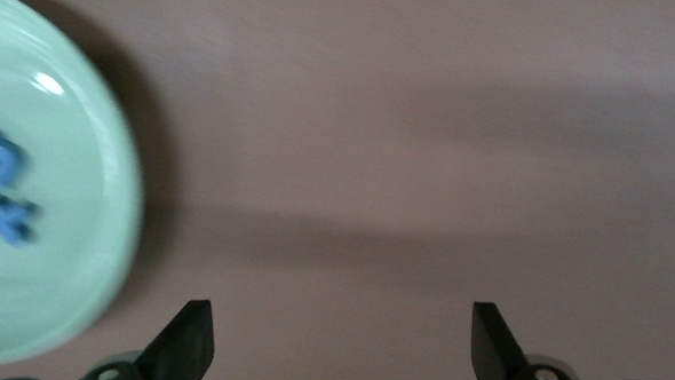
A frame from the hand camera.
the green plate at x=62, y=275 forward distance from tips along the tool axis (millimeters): 77
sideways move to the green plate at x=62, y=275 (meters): left 0.159
